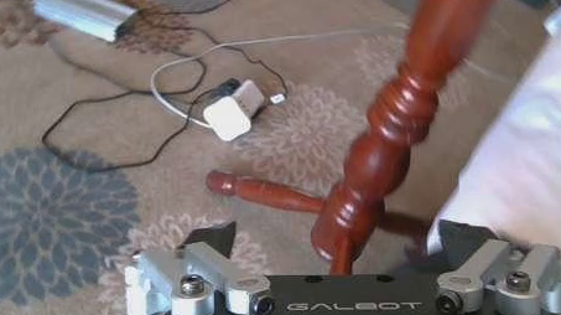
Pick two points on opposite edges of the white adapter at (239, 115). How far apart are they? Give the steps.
Physical size ≈ 9.8 cm
Endpoints: (227, 97), (249, 130)
Size in the image = √((249 − 227)² + (130 − 97)²) = 40 px
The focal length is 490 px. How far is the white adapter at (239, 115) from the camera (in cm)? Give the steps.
Distance from the camera = focal length × physical size / size in the image = 490 × 9.8 / 40 = 120.0 cm
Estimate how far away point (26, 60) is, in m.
1.268
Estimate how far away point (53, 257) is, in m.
0.905
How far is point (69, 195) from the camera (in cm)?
101.0
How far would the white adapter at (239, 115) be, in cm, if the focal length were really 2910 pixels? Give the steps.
Distance from the camera = focal length × physical size / size in the image = 2910 × 9.8 / 40 = 713.0 cm
